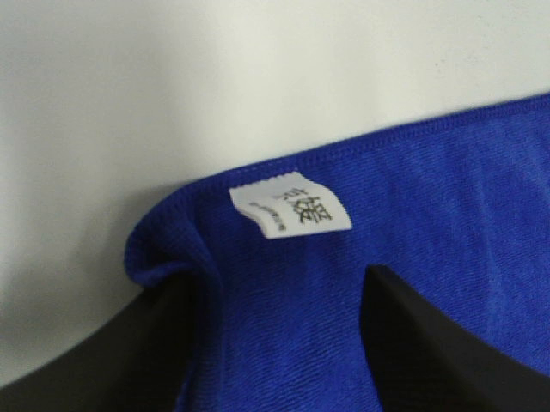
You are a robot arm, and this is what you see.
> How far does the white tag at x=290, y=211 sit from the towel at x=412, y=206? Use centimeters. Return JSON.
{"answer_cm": 7.0}
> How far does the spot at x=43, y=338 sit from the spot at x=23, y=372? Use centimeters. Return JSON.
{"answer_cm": 1.0}
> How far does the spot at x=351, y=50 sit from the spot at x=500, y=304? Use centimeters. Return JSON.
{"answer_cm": 12.4}
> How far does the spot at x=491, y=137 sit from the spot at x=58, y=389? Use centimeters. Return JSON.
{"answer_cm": 17.7}
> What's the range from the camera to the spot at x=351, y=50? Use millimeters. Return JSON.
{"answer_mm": 150}
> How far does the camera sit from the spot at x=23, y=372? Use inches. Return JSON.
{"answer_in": 4.4}
